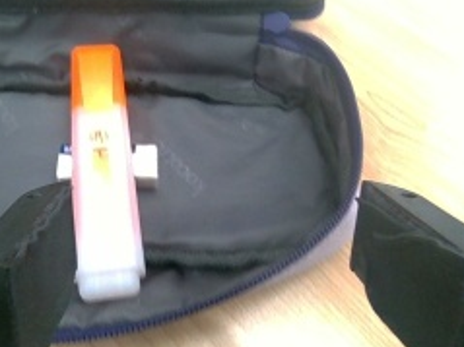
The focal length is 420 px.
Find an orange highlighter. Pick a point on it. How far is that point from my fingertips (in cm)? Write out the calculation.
Where the fingertips would meet: at (211, 208), depth ≈ 11.2 cm
Orange highlighter: at (105, 202), depth ≈ 15.6 cm
Ahead = object depth − fingertip depth = 15.6 − 11.2 = 4.4 cm
Right of the fingertips ≈ -3.5 cm
Down from the fingertips ≈ 0.0 cm
Total distance = √(ahead² + right² + down²) = √(4.4² + (-3.5)² + 0.0²) = 5.6 cm
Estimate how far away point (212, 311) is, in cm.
17.1
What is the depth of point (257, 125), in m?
0.207
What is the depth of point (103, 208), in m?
0.154
